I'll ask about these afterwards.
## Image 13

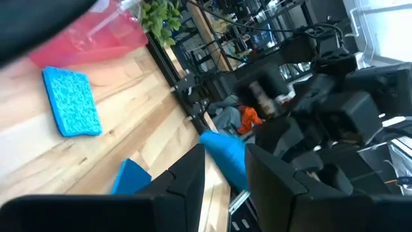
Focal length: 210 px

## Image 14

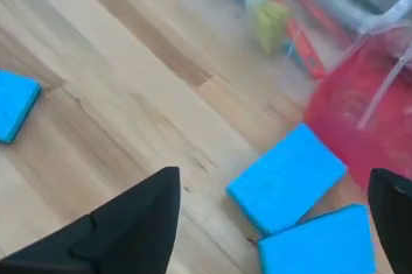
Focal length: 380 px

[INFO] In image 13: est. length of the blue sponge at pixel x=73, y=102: 4 in.
